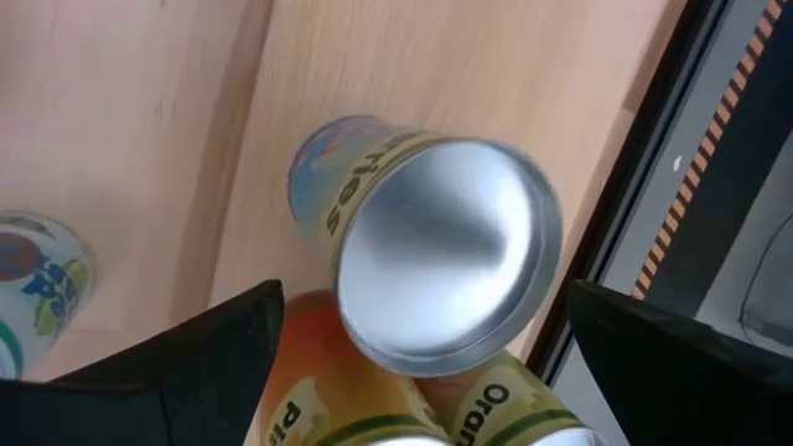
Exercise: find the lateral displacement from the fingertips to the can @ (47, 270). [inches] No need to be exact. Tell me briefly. Looks like 6 inches to the left.
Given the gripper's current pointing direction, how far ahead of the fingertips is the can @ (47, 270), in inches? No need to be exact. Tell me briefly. 2 inches along the approach axis.
